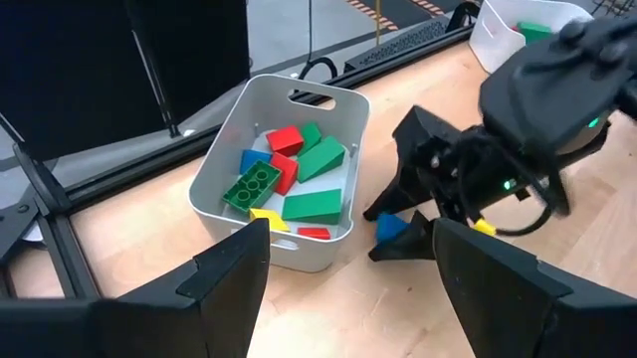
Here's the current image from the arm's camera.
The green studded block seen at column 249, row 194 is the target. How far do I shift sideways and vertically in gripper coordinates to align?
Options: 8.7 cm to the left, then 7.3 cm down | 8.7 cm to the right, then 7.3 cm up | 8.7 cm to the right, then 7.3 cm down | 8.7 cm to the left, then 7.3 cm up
8.7 cm to the left, then 7.3 cm down
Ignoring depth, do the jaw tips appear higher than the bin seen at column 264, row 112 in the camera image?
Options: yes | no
no
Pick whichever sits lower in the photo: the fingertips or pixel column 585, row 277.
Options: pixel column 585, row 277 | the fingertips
pixel column 585, row 277
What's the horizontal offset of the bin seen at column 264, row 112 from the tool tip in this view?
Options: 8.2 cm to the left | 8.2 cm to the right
8.2 cm to the left
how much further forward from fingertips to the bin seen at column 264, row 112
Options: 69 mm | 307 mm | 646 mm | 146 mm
307 mm
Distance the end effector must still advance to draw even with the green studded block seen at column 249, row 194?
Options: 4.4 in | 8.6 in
8.6 in
